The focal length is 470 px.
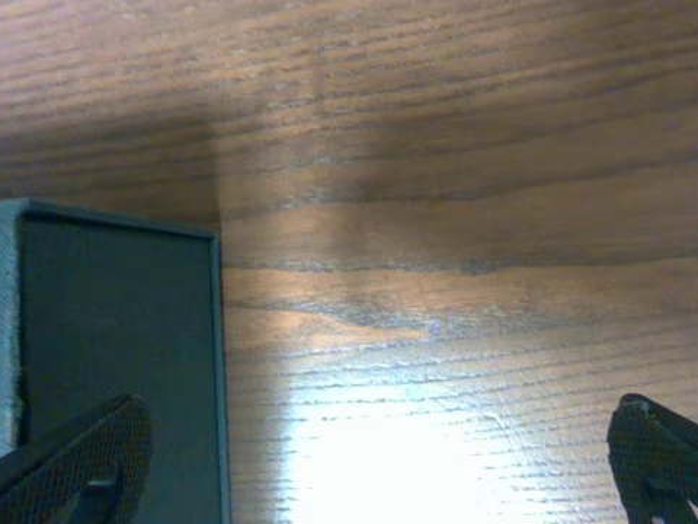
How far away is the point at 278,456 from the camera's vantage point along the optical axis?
0.176 m

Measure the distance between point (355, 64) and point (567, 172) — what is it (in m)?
0.085

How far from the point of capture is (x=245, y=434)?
18.0 cm

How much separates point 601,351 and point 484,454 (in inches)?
2.06

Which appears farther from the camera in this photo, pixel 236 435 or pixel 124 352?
pixel 236 435

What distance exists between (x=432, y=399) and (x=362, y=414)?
0.084 feet

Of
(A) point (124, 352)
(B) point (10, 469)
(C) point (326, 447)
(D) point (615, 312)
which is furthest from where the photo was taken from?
(C) point (326, 447)

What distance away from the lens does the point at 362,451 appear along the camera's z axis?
169mm

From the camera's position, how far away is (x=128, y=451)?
0.087m

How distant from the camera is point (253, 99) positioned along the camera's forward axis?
0.183 m

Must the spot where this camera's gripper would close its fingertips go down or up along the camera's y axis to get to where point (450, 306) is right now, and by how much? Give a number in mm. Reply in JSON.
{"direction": "up", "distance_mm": 19}

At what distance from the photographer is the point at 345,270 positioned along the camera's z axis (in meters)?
0.172

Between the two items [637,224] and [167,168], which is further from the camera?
[167,168]

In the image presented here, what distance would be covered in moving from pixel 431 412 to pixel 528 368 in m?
0.037

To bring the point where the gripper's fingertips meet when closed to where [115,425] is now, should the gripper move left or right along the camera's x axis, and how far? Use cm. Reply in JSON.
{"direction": "left", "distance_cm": 4.5}

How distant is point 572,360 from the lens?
0.152 meters

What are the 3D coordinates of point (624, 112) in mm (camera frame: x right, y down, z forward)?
(92, -50, 151)

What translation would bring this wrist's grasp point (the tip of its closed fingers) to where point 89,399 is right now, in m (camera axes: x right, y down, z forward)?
(-0.068, -0.002, 0.021)

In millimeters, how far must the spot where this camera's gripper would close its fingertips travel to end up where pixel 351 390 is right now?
77

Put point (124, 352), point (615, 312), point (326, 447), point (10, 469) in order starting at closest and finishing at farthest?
point (10, 469)
point (124, 352)
point (615, 312)
point (326, 447)

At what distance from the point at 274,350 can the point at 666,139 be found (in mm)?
154

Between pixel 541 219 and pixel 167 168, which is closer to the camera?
pixel 541 219

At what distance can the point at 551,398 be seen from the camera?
0.154 meters

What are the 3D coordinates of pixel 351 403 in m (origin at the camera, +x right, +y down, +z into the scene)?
(0.001, 0.051, 0.170)

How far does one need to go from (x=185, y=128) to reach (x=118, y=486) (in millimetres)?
142

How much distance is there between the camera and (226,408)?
0.179 metres

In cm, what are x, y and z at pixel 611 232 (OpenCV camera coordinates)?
(8.7, -1.0, 15.1)
